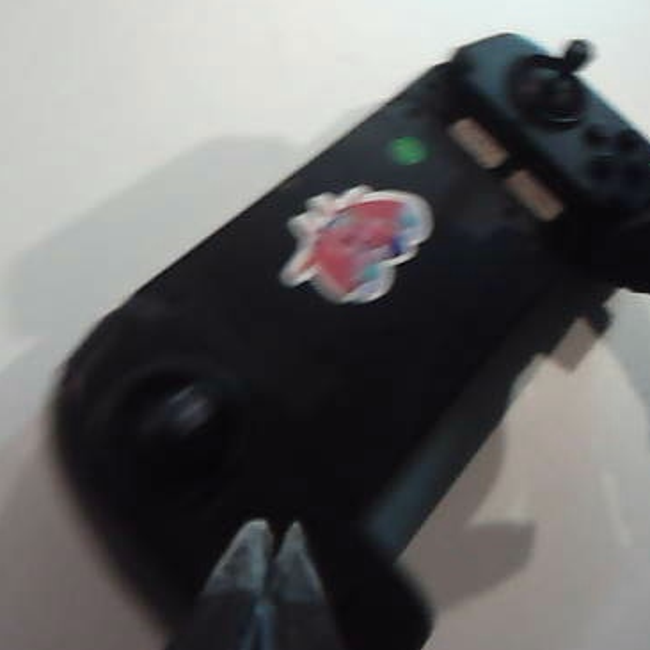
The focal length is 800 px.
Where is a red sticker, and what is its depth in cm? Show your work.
Location: (361, 240)
Opposite edges: (293, 236), (416, 255)
Size in the image = sqrt((416 - 293)**2 + (255 - 236)**2) = 124 px
True size ~ 3.8 cm
Distance from the camera = focal length * true size / size in the image = 800 * 3.8 / 124 = 24.5 cm
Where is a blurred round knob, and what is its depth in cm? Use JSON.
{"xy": [182, 416], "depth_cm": 18.3}
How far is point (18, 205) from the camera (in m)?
0.230
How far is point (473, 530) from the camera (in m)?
0.245
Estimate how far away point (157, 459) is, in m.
0.177
